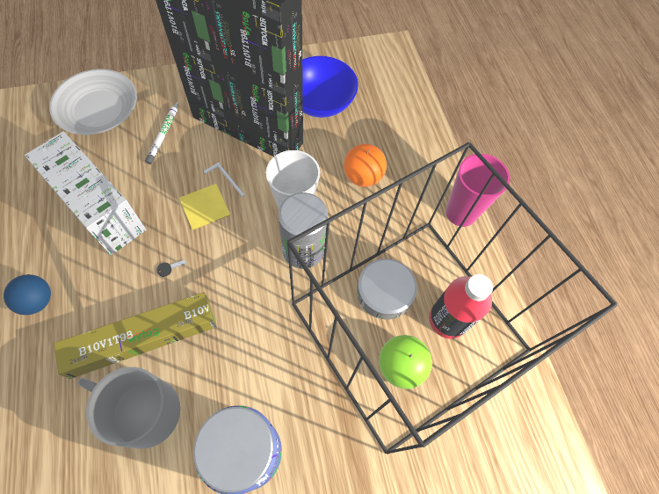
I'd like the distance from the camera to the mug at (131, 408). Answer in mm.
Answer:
About 635 mm
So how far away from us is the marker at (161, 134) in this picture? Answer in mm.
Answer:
About 813 mm
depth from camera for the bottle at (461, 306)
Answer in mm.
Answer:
About 602 mm
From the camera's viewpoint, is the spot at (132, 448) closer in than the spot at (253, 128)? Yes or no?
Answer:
Yes
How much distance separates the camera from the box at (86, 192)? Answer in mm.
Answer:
About 668 mm
